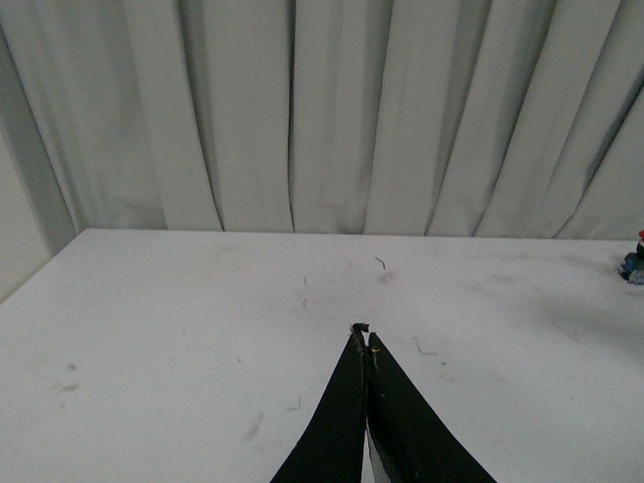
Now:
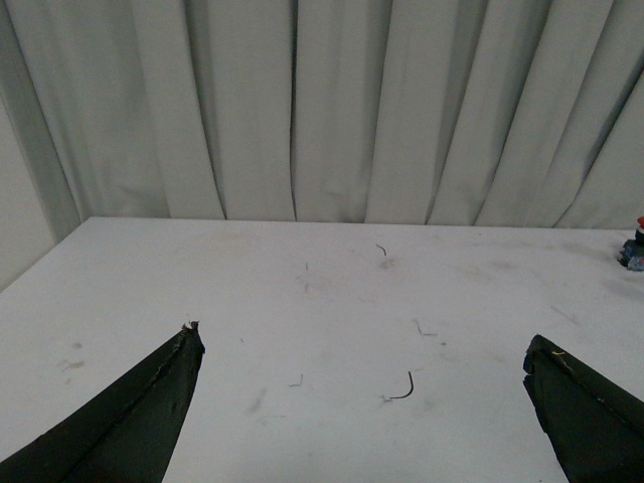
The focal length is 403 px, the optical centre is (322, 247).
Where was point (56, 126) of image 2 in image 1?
[50, 138]
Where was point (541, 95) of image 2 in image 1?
[543, 107]
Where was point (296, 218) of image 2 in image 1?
[294, 230]
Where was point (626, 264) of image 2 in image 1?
[627, 277]
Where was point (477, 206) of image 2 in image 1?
[477, 217]
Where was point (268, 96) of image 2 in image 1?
[265, 108]
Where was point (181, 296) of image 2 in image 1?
[178, 313]
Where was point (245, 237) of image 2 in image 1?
[242, 250]
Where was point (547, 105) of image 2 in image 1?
[549, 117]
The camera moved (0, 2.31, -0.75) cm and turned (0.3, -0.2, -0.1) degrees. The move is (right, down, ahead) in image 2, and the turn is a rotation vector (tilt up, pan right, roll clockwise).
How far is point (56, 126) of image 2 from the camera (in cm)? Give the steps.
In image 1: (50, 138)
Lens distortion: small
Corrected for the turn = (50, 138) rotated by (-0.3, 0.2, 0.1) degrees = (53, 140)
Parallax in y = 140 - 126 = 14 px
Pixels from centre = 140 - 247 = -107 px
Depth = (focal length * move down - pixels from centre * move ahead) / parallax = (403 * 2.31 - (-107) * (-0.75)) / 14 = (930.93 - 80.25) / 14 = 850.68 / 14 = 60.8 cm
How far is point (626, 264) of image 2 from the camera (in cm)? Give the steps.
In image 1: (627, 277)
Lens distortion: small
Corrected for the turn = (627, 277) rotated by (-0.3, 0.2, 0.1) degrees = (629, 280)
Parallax in y = 280 - 264 = 16 px
Pixels from centre = 280 - 247 = 33 px
Depth = (focal length * move down - pixels from centre * move ahead) / parallax = (403 * 2.31 - 33 * (-0.75)) / 16 = (930.93 - (-24.75)) / 16 = 955.68 / 16 = 59.7 cm
